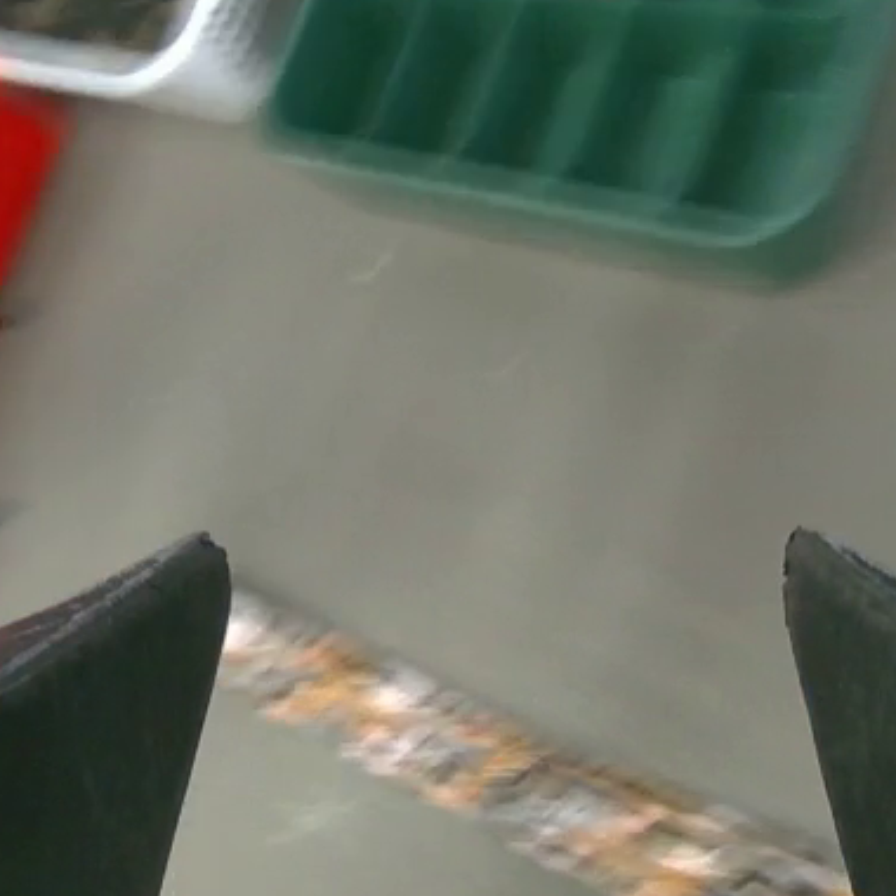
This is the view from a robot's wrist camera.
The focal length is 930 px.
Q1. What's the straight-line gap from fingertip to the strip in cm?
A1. 31.0 centimeters

